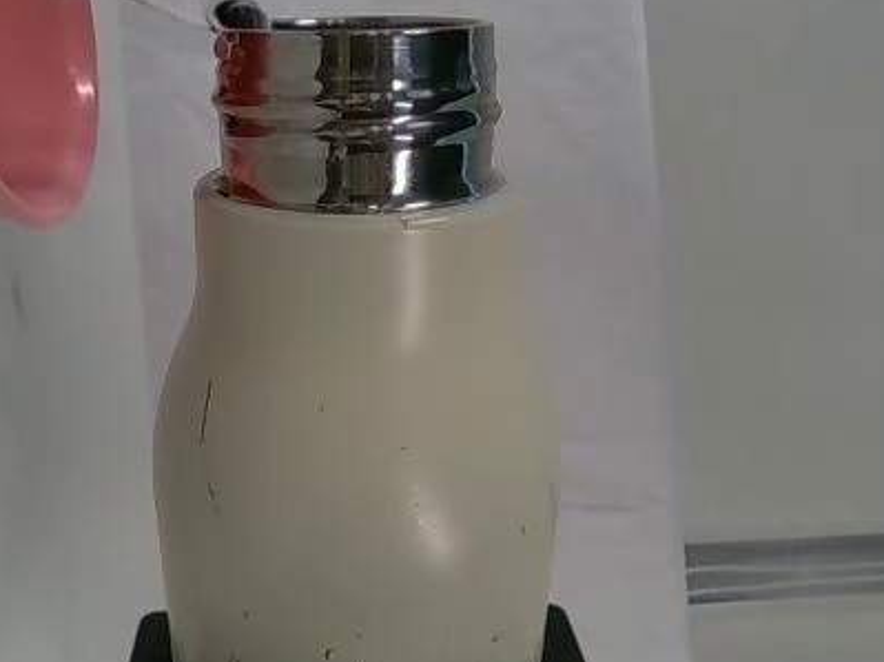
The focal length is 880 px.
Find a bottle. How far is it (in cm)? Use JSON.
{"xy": [360, 435], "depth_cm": 12.6}
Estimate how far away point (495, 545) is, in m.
0.137
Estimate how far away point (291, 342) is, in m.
0.125
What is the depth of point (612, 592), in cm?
53.1
